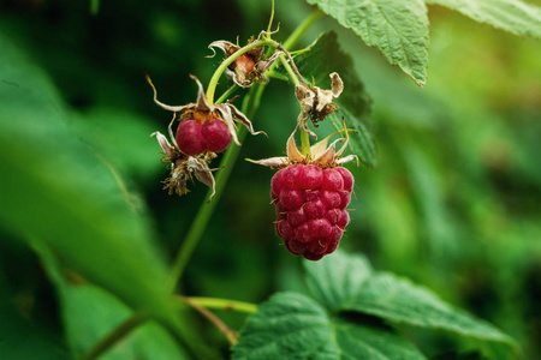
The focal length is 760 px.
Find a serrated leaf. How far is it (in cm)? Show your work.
Location: (391, 298)
Edges: (304, 264), (513, 343)
Size in pixels = sqrt((513 - 304)**2 + (343 - 264)**2) = 223 px
Actual size ~ 5.3 cm
Depth = focal length * actual size / size in pixels = 760 * 5.3 / 223 = 18.1 cm
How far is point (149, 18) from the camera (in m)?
0.227
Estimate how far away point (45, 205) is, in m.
0.079
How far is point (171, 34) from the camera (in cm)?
23.0
